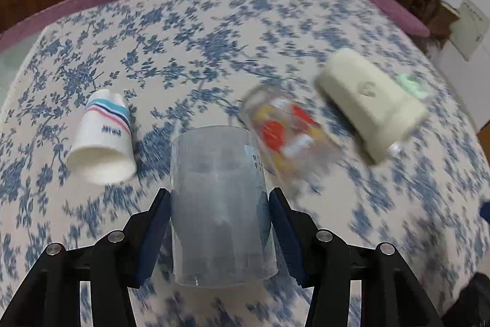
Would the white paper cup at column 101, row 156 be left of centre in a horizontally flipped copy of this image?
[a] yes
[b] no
b
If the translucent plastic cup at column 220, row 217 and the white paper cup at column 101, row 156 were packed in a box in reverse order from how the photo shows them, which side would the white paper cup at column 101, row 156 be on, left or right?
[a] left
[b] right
b
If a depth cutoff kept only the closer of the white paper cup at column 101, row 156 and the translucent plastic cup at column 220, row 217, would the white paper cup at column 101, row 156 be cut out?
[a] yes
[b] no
a
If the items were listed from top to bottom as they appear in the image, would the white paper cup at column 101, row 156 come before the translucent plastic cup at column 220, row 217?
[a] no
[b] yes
b
